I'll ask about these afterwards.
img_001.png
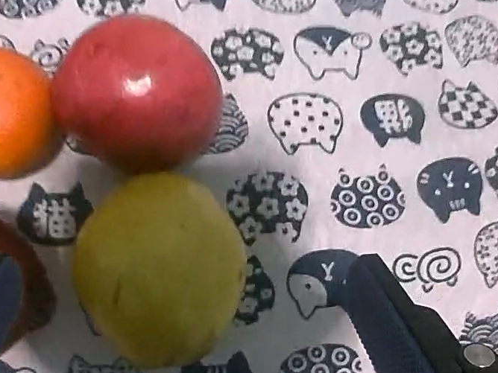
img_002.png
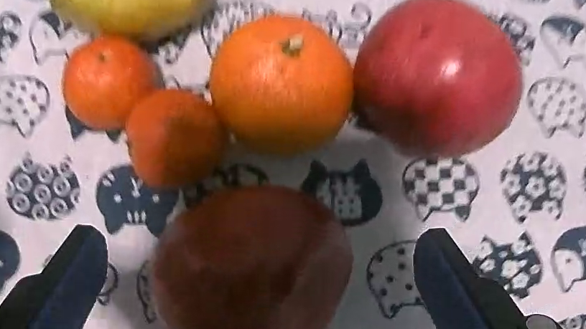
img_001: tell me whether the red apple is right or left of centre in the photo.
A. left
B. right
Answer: A.
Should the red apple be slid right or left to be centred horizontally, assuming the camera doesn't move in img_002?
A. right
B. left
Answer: B.
